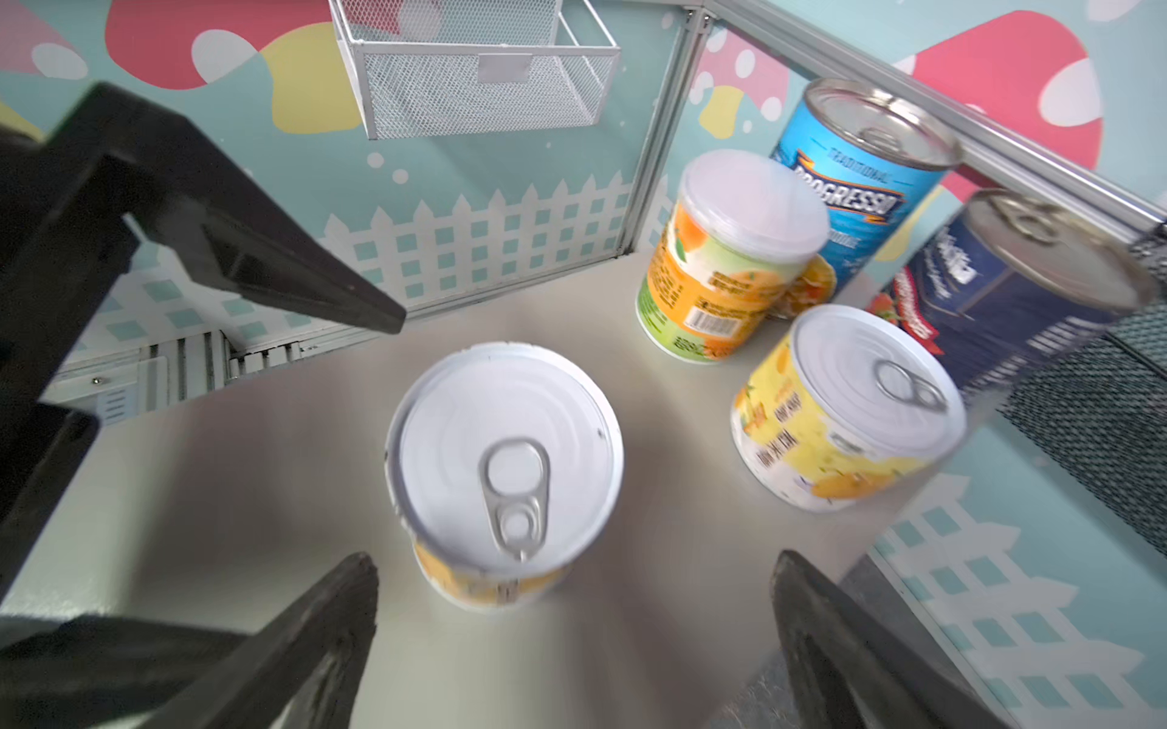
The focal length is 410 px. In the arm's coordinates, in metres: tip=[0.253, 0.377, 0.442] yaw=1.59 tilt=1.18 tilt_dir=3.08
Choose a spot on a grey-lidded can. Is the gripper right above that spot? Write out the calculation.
Grey-lidded can: at (1018, 282)
Where the gripper would land: (528, 634)
Error right in the image ≈ 0.182 m
Error up in the image ≈ 0.104 m
Image right, in the arm's axes = (cos(yaw), sin(yaw)) = (cos(1.59), sin(1.59)) = (-0.019, 1.000)
Image up, in the arm's axes = (-sin(yaw), cos(yaw)) = (-1.000, -0.019)
Move = error right * image right + error up * image up = 0.182 * (-0.019, 1.000) + 0.104 * (-1.000, -0.019) = (-0.107, 0.180) m
Target = tip + move = (0.253, 0.377) + (-0.107, 0.180) = (0.146, 0.557) m
Distance to move = sqrt((-0.107)^2 + 0.180^2) = 0.209 m
Lined up (within 0.02 m)? 0.209 >= 0.02, so no
